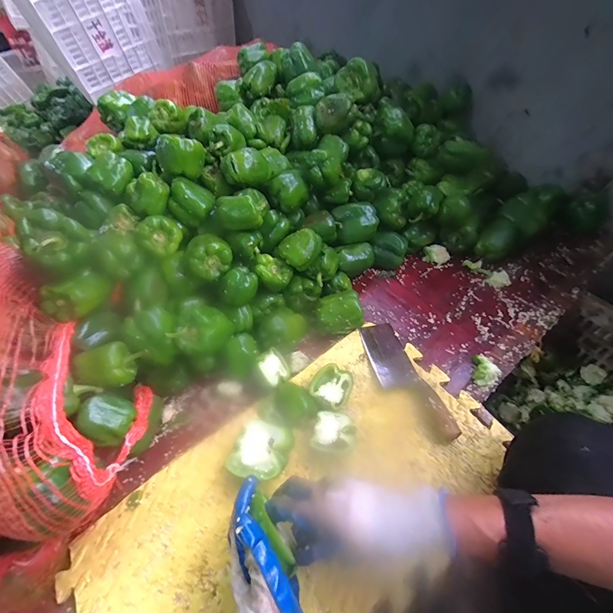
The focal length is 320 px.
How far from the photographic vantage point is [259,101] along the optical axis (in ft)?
2.337

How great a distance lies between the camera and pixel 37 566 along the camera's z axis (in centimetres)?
38.8

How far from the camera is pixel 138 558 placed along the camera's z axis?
40.9cm

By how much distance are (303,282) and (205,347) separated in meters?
0.216

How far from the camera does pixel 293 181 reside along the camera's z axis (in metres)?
0.610

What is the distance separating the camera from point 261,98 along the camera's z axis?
2.326 feet

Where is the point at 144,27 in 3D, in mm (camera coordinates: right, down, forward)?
(-535, -918, 1058)

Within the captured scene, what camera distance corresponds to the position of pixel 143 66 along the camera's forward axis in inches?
44.30

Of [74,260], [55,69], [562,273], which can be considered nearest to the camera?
[74,260]

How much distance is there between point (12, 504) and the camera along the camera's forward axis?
30.4 centimetres

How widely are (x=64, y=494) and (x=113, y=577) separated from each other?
169mm

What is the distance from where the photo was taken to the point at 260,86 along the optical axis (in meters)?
0.697

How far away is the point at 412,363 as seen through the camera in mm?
545

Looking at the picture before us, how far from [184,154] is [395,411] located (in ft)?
1.778

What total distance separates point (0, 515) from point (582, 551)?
509 mm

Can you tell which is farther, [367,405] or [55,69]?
[55,69]

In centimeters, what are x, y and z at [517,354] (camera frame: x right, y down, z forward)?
(35.8, 8.1, 54.5)

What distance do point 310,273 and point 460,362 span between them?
0.307 metres

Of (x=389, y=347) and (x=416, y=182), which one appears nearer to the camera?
(x=389, y=347)

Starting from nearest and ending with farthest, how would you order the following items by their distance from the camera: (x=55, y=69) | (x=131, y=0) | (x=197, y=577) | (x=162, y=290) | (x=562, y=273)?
1. (x=197, y=577)
2. (x=162, y=290)
3. (x=562, y=273)
4. (x=131, y=0)
5. (x=55, y=69)

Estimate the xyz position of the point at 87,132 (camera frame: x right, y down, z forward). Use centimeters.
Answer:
(-60.4, -48.0, 88.7)

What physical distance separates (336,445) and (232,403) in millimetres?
188

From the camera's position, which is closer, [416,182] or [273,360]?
[273,360]
